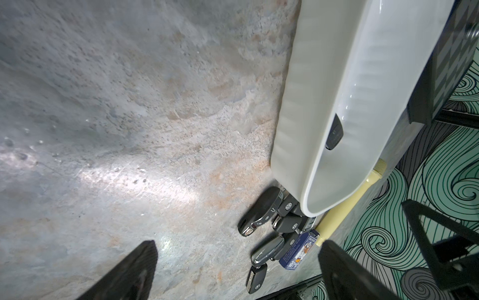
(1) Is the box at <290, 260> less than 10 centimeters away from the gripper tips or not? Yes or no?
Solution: No
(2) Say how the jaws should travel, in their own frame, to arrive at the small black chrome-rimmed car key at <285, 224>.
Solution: 8.0 centimeters to the right, 13.7 centimeters down, 13.5 centimeters forward
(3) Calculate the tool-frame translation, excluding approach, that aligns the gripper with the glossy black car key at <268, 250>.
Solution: 5.3 centimeters to the right, 17.6 centimeters down
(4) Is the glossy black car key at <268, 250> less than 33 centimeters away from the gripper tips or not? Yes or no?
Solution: Yes
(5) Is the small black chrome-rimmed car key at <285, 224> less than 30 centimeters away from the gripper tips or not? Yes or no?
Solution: Yes
